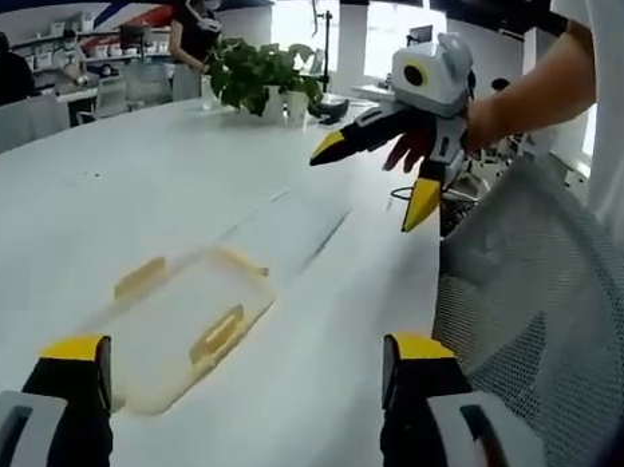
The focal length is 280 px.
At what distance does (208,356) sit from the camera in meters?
0.183

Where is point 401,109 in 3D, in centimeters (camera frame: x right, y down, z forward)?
(10.5, -13.5, 28.7)

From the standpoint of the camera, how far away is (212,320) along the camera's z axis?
0.228 m

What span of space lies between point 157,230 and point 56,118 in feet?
3.947

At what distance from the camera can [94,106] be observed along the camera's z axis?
1.919 meters

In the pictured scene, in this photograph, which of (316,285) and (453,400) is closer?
(453,400)

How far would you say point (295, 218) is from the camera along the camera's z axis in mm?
389

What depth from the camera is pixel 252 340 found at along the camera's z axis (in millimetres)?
220

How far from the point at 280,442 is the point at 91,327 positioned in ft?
0.605

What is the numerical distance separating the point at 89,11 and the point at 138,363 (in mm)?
6013

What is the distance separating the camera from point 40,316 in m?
0.169

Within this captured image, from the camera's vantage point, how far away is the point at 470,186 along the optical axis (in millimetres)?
2574

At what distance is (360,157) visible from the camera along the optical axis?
25.98 inches

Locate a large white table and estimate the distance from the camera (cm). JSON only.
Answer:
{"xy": [82, 189], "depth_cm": 37.3}

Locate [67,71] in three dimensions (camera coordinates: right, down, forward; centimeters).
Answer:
(-344.0, -230.7, 243.0)

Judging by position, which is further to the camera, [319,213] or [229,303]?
[319,213]

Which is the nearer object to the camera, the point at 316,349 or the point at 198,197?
the point at 316,349

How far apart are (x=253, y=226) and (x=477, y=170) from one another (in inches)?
125.70

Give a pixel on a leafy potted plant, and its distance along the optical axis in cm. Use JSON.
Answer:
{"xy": [253, 76], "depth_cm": 71.5}
